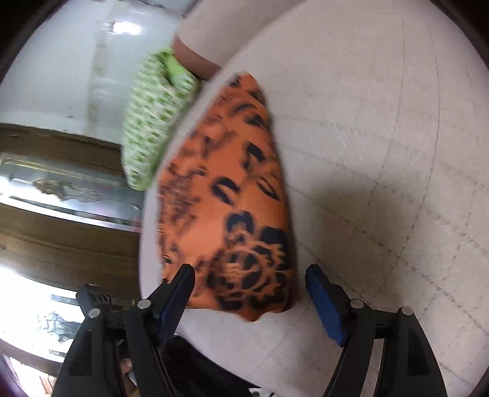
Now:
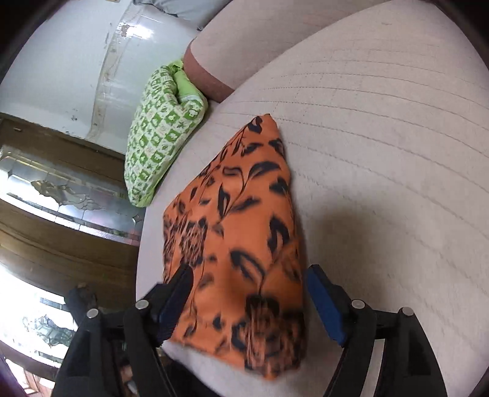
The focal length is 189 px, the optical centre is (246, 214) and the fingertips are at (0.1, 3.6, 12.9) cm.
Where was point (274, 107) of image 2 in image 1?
[258, 70]
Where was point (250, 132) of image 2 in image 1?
[230, 89]
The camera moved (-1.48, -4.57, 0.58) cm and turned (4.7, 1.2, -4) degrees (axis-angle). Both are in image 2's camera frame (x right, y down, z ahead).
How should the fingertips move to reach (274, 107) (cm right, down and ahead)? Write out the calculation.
Match in image 1: (258, 70)
Lens distortion: too large to triangulate
Depth by eye ≈ 25.6 cm
Right of the camera ≈ 4.4 cm
Down from the camera ≈ -16.6 cm
From the fingertips = (right, down, depth) − fingertips = (4.4, -16.6, 25.6) − (0.1, 3.6, 12.9) = (4.3, -20.2, 12.7) cm
Between the fingers? no
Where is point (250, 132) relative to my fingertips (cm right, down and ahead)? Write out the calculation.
Match in image 1: (230, 89)
Lens distortion: too large to triangulate
Depth by eye ≈ 21.0 cm
Right of the camera ≈ 0.5 cm
Down from the camera ≈ -9.8 cm
From the fingertips = (right, down, depth) − fingertips = (0.5, -9.8, 21.0) − (0.1, 3.6, 12.9) = (0.4, -13.4, 8.1) cm
Between the fingers? no
